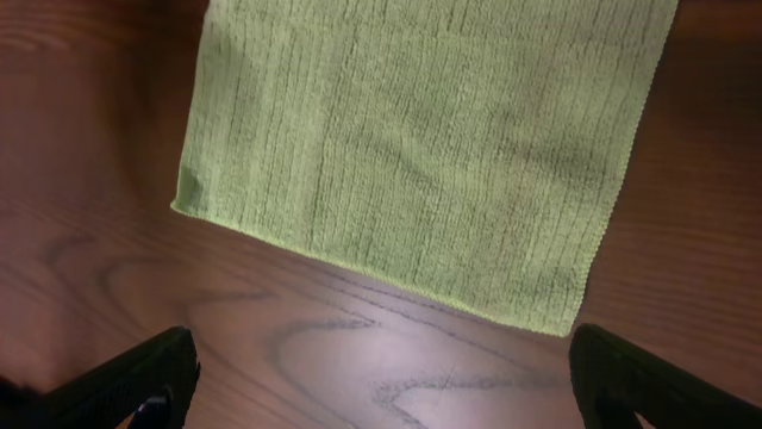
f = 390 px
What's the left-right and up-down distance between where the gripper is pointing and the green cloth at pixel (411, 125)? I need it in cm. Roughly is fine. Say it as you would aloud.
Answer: right by two centimetres, up by two centimetres
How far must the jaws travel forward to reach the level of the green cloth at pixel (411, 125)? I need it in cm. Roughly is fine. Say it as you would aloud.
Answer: seventeen centimetres
